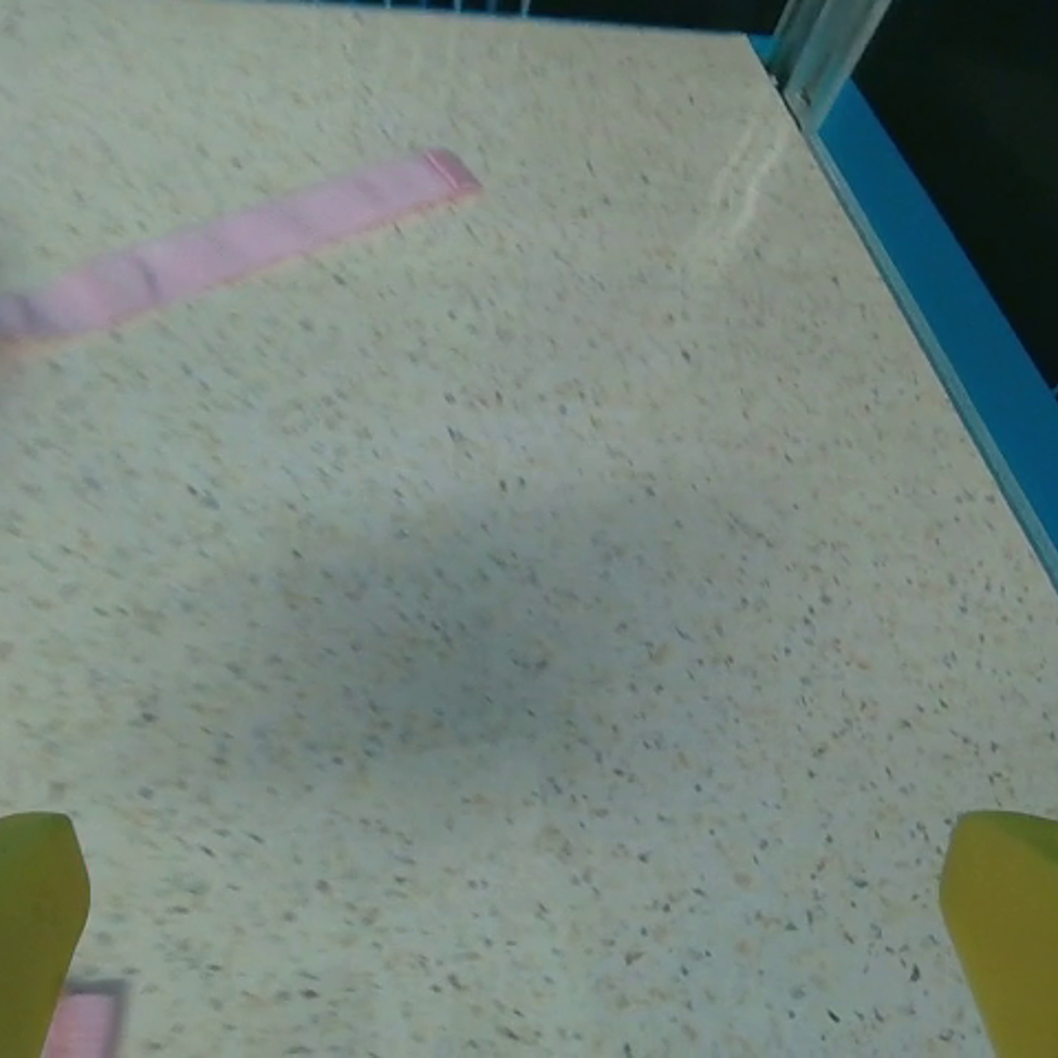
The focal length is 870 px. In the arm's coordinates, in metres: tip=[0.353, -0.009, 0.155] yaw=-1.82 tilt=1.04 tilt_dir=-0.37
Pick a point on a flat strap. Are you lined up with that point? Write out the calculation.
Flat strap: at (210, 243)
Going straight down, the gripper lands at: (400, 984)
Offset right in the picture ≈ -0.084 m
Offset up in the picture ≈ 0.243 m
Picture right, in the arm's axes = (cos(yaw), sin(yaw)) = (cos(-1.82), sin(-1.82)) = (-0.247, -0.969)
Picture up, in the arm's axes = (-sin(yaw), cos(yaw)) = (0.969, -0.247)
Move = offset right * picture right + offset up * picture up = -0.084 * (-0.247, -0.969) + 0.243 * (0.969, -0.247) = (0.256, 0.021) m
New position = tip + move = (0.353, -0.009) + (0.256, 0.021) = (0.609, 0.012) m
Length of the move = sqrt(0.256^2 + 0.021^2) = 0.257 m
Lined up (within 0.02 m)? 0.257 >= 0.02, so no
